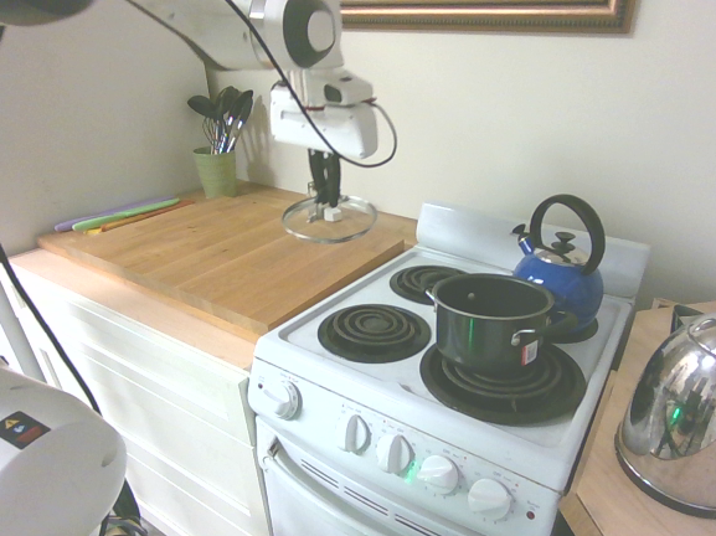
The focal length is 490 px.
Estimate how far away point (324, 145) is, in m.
0.769
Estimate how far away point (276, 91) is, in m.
0.796
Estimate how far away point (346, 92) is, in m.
0.685
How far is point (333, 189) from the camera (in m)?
0.824
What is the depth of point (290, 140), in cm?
80.8
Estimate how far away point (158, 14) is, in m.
0.537
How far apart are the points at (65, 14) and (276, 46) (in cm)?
35.5
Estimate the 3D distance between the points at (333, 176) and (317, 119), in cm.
9.3
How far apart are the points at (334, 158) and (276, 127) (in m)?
0.120
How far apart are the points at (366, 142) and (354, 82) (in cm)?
8.5
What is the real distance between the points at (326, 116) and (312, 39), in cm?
14.1
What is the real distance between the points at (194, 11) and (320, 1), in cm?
15.2
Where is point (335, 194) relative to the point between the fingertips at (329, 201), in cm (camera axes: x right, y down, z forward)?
1.2, -1.1, -1.1
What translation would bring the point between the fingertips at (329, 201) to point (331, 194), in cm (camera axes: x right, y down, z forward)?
0.7, -0.9, -2.0
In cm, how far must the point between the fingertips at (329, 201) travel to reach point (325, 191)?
2.5
